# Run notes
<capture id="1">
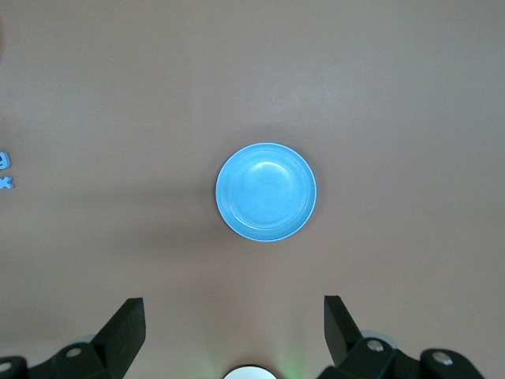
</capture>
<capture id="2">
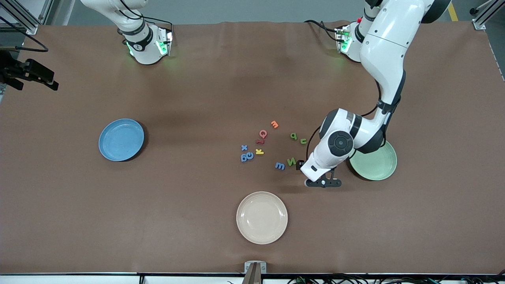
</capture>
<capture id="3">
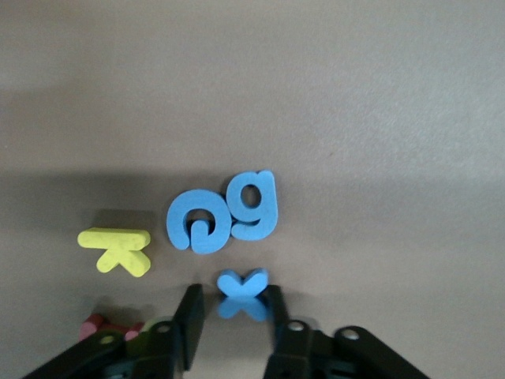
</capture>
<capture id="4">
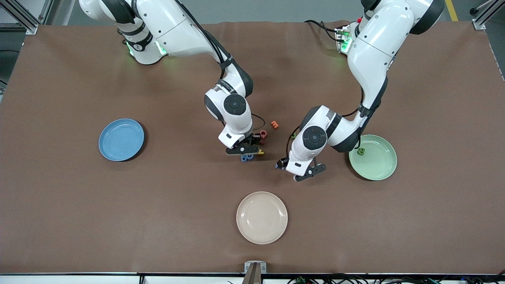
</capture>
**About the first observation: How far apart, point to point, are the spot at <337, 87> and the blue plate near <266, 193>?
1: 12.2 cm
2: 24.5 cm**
2

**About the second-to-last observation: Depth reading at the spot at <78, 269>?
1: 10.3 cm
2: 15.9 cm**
2

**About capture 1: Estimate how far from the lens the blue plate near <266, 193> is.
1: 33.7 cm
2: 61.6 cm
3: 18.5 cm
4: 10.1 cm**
2

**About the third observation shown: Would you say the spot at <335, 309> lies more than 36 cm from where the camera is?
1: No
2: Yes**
1

